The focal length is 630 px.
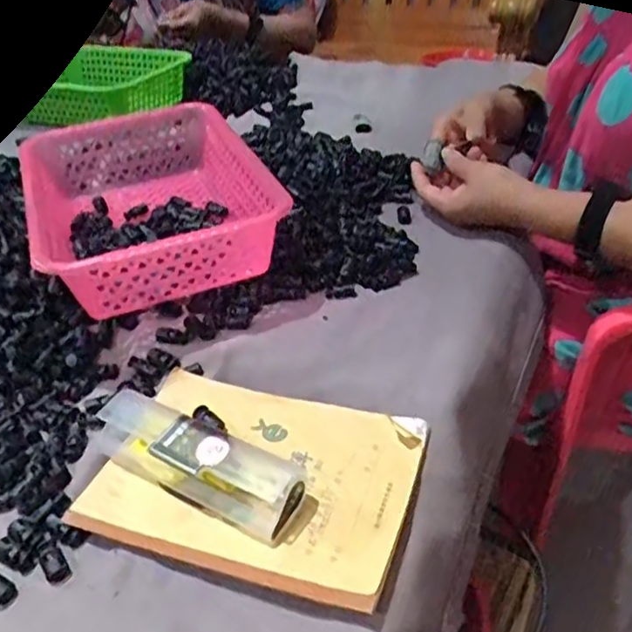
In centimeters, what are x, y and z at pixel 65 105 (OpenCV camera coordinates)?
(-38.6, -32.5, 96.4)

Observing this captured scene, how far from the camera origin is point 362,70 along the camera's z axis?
39.12 inches

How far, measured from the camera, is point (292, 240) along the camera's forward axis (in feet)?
1.97

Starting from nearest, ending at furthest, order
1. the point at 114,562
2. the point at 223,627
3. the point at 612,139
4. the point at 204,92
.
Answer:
the point at 223,627, the point at 114,562, the point at 612,139, the point at 204,92

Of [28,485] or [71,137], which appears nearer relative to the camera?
[28,485]

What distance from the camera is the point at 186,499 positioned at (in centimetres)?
40.9

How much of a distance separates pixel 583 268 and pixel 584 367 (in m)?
0.10

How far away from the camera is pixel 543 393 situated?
678 millimetres

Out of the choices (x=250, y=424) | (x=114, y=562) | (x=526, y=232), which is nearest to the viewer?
(x=114, y=562)

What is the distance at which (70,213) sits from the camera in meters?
0.66

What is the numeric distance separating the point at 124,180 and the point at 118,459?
396 millimetres

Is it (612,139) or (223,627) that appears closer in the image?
(223,627)

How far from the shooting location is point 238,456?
0.40 m

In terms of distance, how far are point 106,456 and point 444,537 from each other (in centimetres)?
23.7

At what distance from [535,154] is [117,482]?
2.024 ft

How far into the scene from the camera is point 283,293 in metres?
0.57

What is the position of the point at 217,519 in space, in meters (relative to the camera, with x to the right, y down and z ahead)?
(-0.062, 0.128, 0.397)

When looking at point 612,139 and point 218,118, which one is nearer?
point 612,139

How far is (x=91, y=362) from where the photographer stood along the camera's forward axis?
20.94 inches

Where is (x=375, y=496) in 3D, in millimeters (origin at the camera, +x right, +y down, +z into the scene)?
(38, 116, 403)

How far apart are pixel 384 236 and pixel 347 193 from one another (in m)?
0.08

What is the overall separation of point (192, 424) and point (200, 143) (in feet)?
1.33

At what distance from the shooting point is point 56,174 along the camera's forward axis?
0.69m
